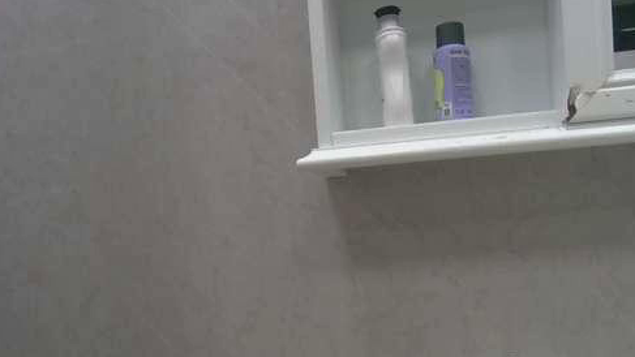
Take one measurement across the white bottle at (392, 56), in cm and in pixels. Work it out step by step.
True span ≈ 13.4 cm
Edges: (388, 7), (398, 124)
Span in the image = √((398 - 388)² + (124 - 7)²) = 117 px
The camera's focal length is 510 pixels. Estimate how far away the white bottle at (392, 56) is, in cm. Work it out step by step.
Distance = focal length · true span / span in the image = 510 · 13.4 / 117 = 58.4 cm
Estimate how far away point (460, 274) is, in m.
0.65
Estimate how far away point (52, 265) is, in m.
0.75
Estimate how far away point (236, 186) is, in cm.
69.6
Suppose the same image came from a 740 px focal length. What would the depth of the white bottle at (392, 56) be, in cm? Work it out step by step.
Distance = focal length · true span / span in the image = 740 · 13.4 / 117 = 84.8 cm
